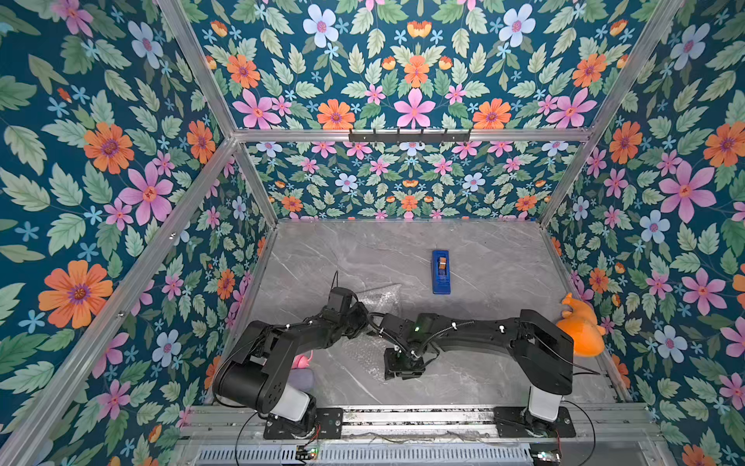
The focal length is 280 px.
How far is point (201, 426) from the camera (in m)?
0.763
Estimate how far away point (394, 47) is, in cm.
76.5
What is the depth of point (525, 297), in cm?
100.4
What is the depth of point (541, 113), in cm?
90.8
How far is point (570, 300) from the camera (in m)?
0.970
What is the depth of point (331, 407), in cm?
77.3
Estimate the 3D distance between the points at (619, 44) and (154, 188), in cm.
124.7
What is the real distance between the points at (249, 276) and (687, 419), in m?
1.356
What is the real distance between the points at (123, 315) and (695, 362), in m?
1.229
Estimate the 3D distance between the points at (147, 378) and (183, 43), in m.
0.835
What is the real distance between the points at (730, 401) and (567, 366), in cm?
43.6
